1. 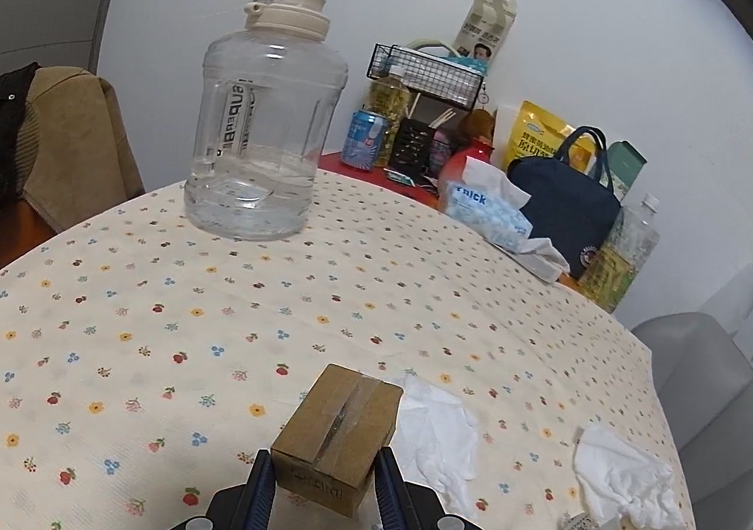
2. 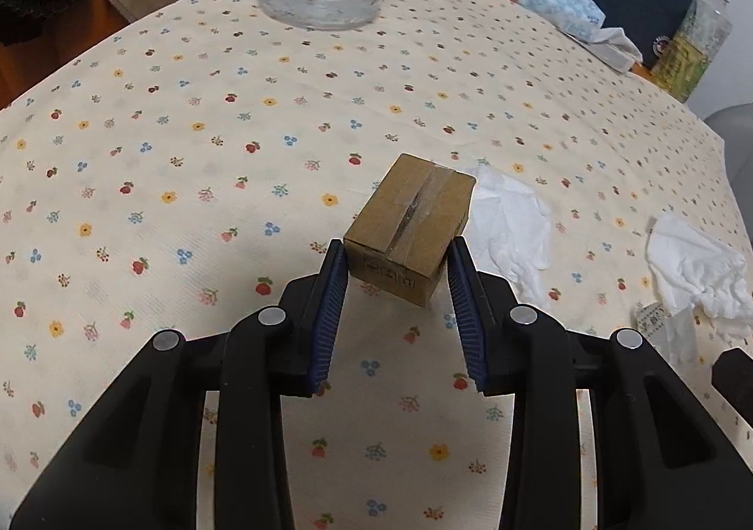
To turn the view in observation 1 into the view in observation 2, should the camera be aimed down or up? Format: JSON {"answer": "down"}
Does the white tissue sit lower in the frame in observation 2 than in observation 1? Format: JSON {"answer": "no"}
